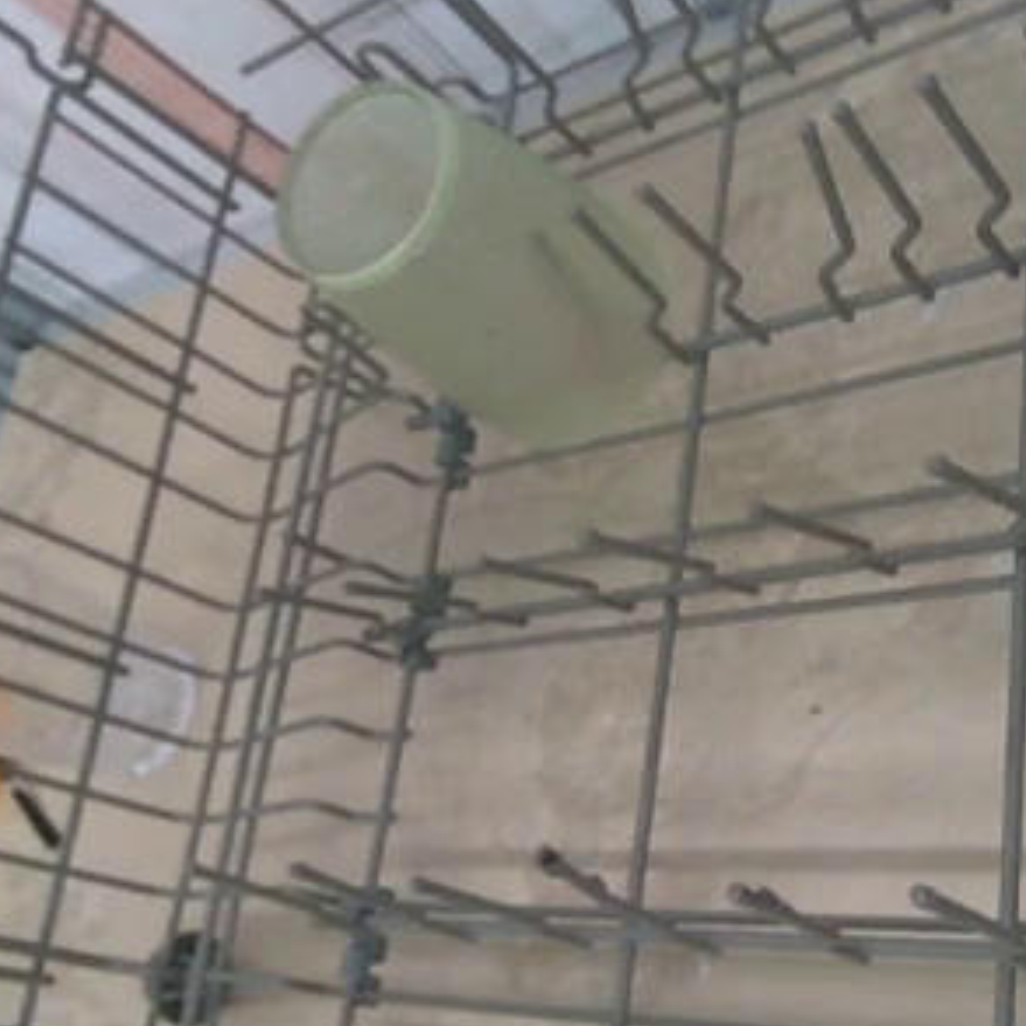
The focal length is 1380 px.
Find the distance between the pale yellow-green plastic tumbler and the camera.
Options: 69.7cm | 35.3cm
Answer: 35.3cm
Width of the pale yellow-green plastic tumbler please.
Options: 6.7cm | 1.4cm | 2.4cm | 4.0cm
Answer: 6.7cm
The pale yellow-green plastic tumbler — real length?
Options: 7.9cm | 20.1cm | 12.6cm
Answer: 12.6cm
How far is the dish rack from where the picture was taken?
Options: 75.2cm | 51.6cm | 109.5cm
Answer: 51.6cm
